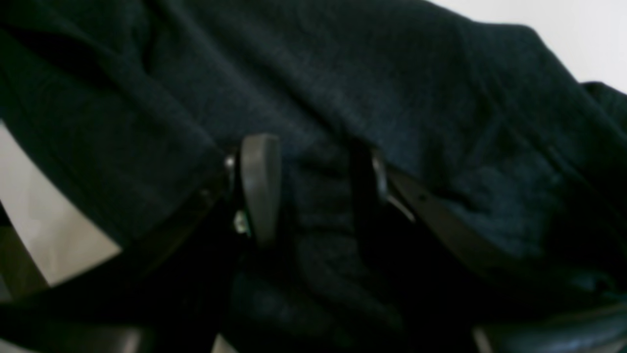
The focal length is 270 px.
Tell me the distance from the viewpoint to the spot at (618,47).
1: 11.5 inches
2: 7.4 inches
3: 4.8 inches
3

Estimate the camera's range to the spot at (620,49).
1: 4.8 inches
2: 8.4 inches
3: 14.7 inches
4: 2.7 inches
1

